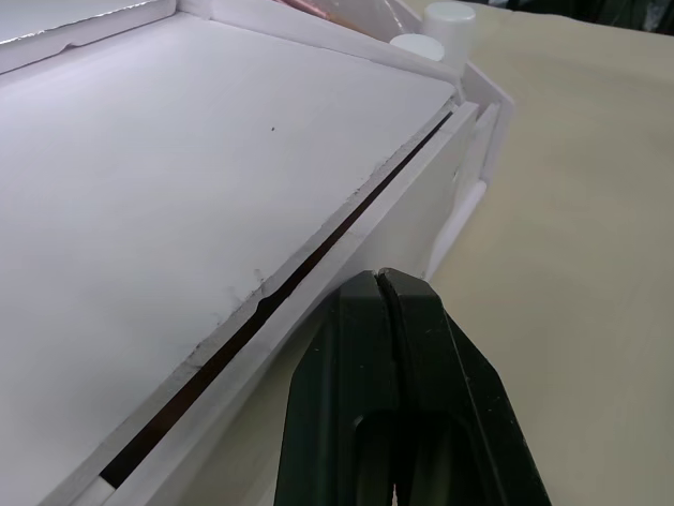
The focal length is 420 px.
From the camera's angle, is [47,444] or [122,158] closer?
[47,444]

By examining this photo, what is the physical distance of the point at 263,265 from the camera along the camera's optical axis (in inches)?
3.31

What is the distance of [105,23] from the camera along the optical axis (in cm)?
16.4

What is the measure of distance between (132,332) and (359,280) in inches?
1.68

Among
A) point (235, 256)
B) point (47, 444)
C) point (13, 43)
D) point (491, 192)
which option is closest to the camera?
point (47, 444)

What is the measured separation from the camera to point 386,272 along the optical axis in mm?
87

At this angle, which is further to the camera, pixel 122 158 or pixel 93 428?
pixel 122 158

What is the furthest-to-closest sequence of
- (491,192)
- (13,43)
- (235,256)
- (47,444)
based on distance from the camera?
1. (491,192)
2. (13,43)
3. (235,256)
4. (47,444)

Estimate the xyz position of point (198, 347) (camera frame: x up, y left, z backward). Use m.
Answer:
(-0.016, 0.024, -0.073)

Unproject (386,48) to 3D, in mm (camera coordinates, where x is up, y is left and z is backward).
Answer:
(72, -17, -148)

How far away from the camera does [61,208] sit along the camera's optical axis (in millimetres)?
96

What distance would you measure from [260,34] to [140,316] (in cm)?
14.0

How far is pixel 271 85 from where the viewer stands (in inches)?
5.48

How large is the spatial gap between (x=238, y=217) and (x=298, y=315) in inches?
1.14

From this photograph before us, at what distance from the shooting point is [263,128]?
11.9 centimetres

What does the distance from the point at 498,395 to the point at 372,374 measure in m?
0.019

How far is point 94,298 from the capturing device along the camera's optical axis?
0.257 ft

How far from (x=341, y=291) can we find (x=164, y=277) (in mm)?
34

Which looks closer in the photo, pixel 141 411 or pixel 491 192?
pixel 141 411

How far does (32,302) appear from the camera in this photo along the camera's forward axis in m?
0.078

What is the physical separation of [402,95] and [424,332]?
0.090 m

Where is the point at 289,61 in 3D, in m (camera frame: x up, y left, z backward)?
(0.069, 0.017, -0.152)

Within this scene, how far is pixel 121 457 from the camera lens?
0.205 feet
